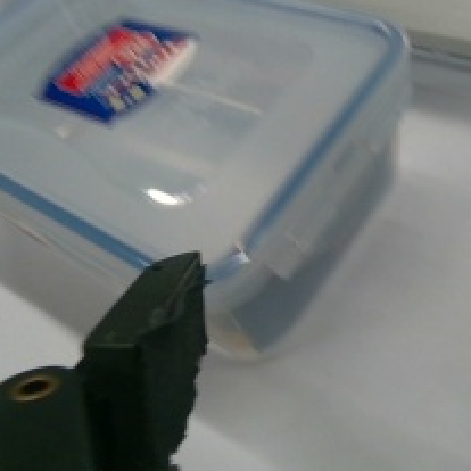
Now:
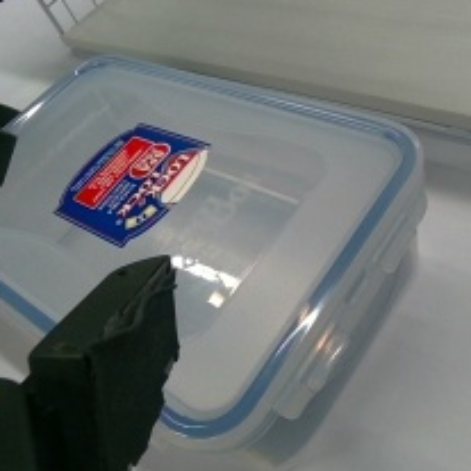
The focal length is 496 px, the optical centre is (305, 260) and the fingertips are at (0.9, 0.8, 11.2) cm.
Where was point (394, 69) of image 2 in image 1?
out of view
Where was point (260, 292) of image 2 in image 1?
[254, 152]
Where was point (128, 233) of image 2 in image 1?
[117, 115]
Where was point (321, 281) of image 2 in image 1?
[312, 149]
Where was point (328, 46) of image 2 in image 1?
out of view
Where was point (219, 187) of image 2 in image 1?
[207, 72]
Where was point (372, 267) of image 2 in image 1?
[359, 142]
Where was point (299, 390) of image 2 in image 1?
[289, 249]
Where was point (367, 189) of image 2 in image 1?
[355, 74]
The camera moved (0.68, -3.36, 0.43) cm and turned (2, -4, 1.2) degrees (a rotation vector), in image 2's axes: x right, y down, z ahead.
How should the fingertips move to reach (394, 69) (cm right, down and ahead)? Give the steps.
In image 1: out of view, so can't triangulate
Depth ≈ 27.5 cm
Right of the camera = (x - centre x) · depth / focal length = (394 - 305) · 27.5 / 496 = 4.9 cm
Down from the camera = (y - centre y) · depth / focal length = (69 - 260) · 27.5 / 496 = -10.6 cm
Offset = (right, down, depth) - fingertips = (4.9, -10.6, 27.5) - (0.9, 0.8, 11.2) = (4.0, -11.4, 16.3) cm
Between the fingers? no
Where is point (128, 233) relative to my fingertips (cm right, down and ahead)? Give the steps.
In image 1: (117, 115)
Lens distortion: small
Without the rotation = (117, 115) rotated by (-2, 4, -1.2) degrees = (154, 140)
Parallax in y = 140 - 233 = -93 px
Pixels from centre = 140 - 260 = -120 px
Depth = (focal length · move down - pixels from centre · move ahead) / parallax = (496 · (-3.36) - (-120) · 0.43) / (-93) = (-1666.56 - (-51.6)) / (-93) = -1614.96 / (-93) = 17.4 cm
Right of the camera = (x - centre x) · depth / focal length = (128 - 305) · 17.4 / 496 = -6.2 cm
Down from the camera = (y - centre y) · depth / focal length = (233 - 260) · 17.4 / 496 = -0.9 cm
Offset = (right, down, depth) - fingertips = (-6.2, -0.9, 17.4) - (0.9, 0.8, 11.2) = (-7.1, -1.7, 6.2) cm
Between the fingers? no
